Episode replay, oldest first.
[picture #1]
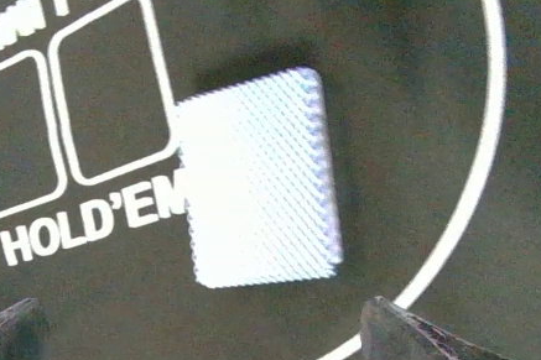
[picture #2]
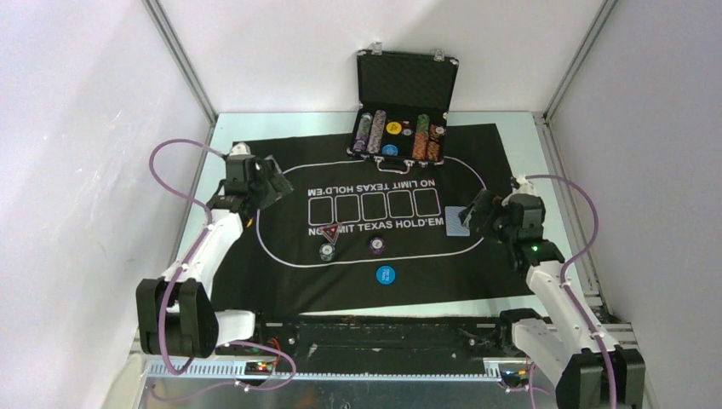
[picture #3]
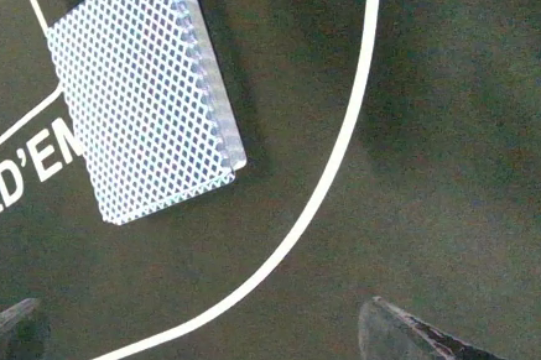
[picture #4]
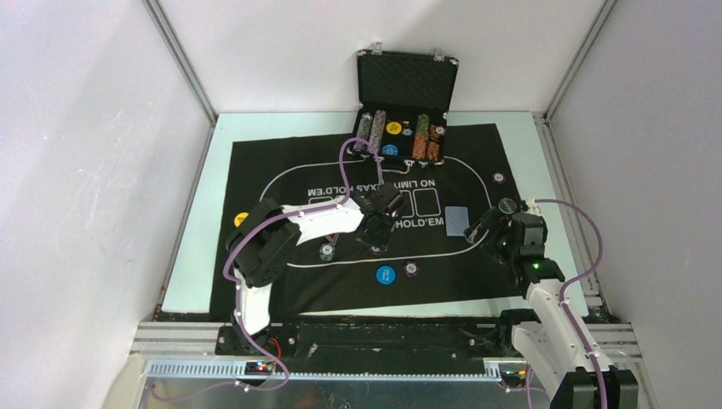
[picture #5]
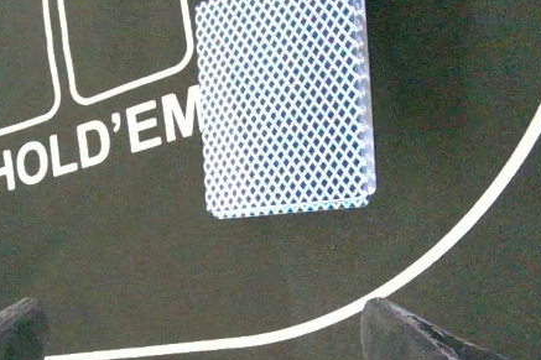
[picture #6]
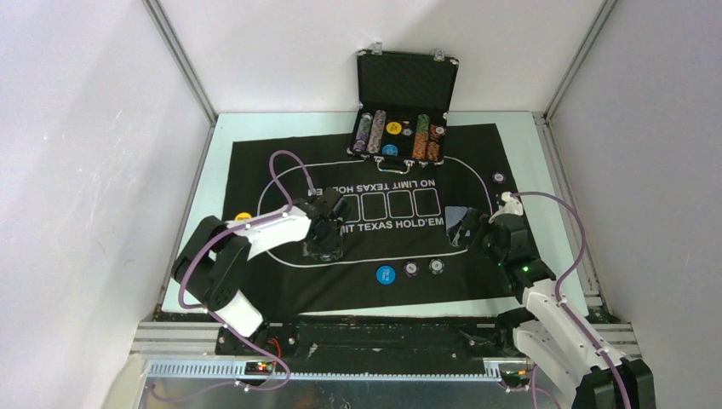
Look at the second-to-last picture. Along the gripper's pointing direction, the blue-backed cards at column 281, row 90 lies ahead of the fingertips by 0.09 m.
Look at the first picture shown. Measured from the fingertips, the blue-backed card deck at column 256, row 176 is 0.11 m away.
